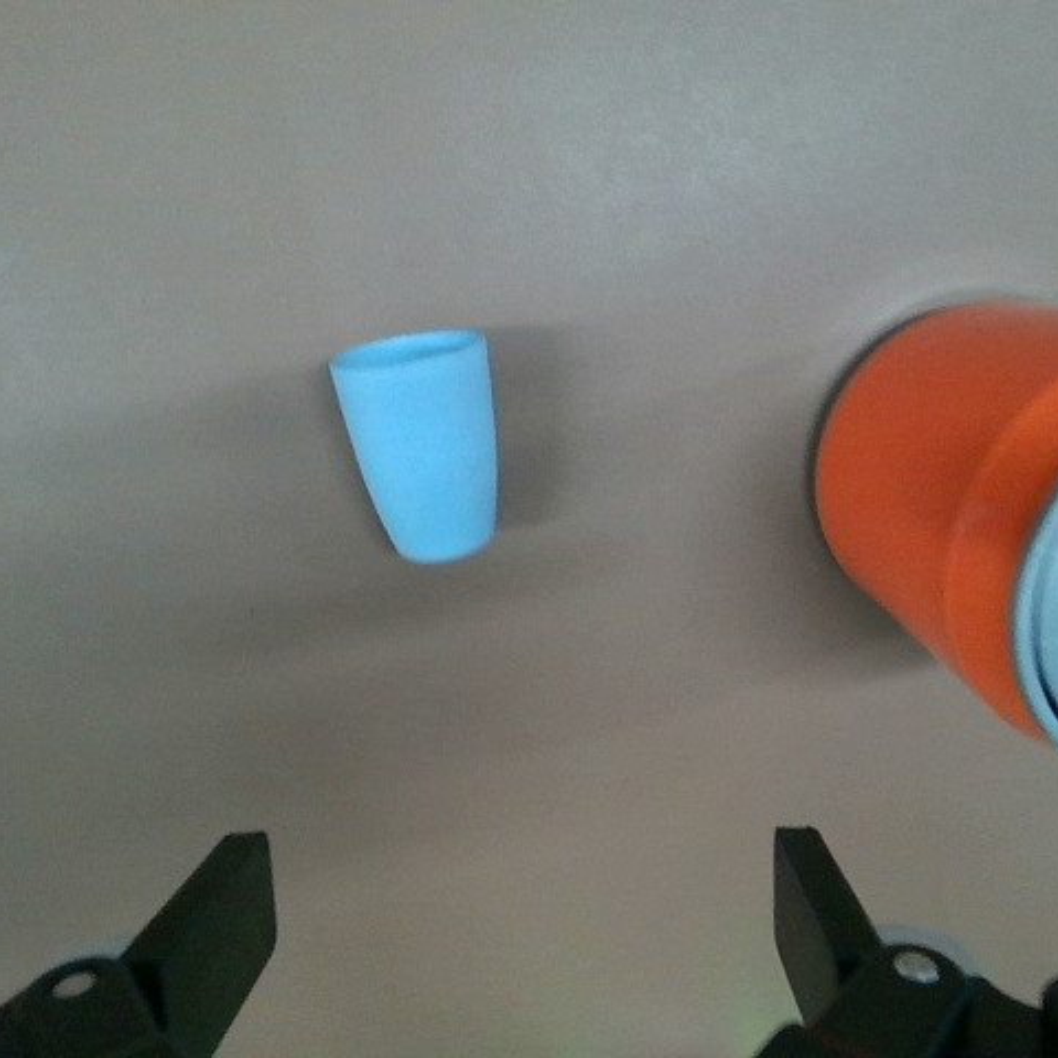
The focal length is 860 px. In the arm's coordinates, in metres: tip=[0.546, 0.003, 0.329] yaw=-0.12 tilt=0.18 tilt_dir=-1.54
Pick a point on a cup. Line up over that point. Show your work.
Cup: at (415, 391)
Spot straight below the gripper: (538, 466)
Gap right in the picture ≈ -0.056 m
Gap up in the picture ≈ 0.052 m
Picture right, in the arm's axes = (cos(yaw), sin(yaw)) = (cos(-0.12), sin(-0.12)) = (0.993, -0.120)
Picture up, in the arm's axes = (-sin(yaw), cos(yaw)) = (0.120, 0.993)
Move = gap right × picture right + gap up × picture up = -0.056 × (0.993, -0.120) + 0.052 × (0.120, 0.993) = (-0.049, 0.058) m
Goal = tip + move = (0.546, 0.003) + (-0.049, 0.058) = (0.497, 0.061) m
Length of the move = √((-0.049)² + 0.058²) = 0.076 m
Lined up to begin with (within 0.02 m)? 0.076 ≥ 0.02, so no
